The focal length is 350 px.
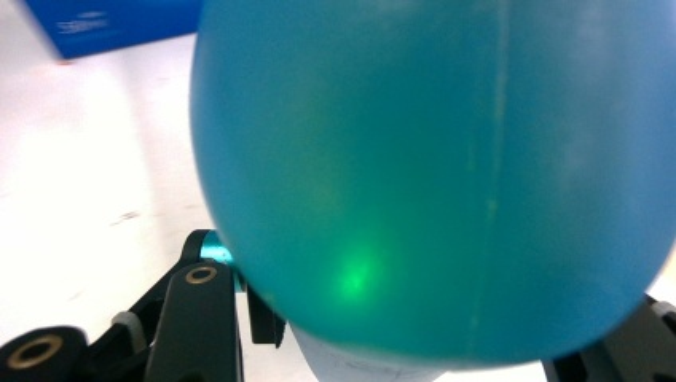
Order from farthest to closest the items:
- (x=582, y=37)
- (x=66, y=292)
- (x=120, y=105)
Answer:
1. (x=120, y=105)
2. (x=66, y=292)
3. (x=582, y=37)

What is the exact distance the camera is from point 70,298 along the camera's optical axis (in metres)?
0.216

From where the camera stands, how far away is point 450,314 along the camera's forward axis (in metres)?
0.058

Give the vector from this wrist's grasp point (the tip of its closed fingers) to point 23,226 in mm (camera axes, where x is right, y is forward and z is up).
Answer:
(-224, 123, -18)

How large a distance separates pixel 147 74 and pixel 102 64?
0.044 metres

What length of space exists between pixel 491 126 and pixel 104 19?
15.26 inches

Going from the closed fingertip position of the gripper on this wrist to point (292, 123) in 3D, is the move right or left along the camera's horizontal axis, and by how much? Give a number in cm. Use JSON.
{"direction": "left", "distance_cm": 1.6}

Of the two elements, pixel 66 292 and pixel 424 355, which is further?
pixel 66 292

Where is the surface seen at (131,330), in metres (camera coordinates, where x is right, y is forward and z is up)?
(-0.040, 0.067, -0.027)

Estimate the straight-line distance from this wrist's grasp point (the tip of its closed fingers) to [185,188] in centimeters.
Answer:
19.8

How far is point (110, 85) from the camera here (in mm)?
313

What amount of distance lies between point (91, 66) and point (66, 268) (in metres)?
0.202

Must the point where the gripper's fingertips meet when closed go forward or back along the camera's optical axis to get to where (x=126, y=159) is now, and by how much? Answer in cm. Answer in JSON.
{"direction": "forward", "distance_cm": 16.1}

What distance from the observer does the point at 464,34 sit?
0.165 ft

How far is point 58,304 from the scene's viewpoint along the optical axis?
212 mm

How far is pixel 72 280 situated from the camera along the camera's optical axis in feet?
0.724

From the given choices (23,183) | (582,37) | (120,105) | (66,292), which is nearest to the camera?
(582,37)

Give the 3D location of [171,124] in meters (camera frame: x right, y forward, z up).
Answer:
(-0.143, 0.297, 0.057)

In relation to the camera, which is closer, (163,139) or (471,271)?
(471,271)

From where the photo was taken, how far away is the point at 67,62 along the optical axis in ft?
1.057

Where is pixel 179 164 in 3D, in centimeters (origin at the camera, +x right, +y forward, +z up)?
(-12.6, 27.7, 2.1)

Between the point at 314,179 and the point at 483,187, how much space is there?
0.088 ft

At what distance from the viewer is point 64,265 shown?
22.5 cm

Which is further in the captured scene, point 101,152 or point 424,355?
point 101,152

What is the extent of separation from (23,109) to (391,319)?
0.366 m

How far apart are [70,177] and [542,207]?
311mm

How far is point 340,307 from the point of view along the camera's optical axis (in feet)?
0.206
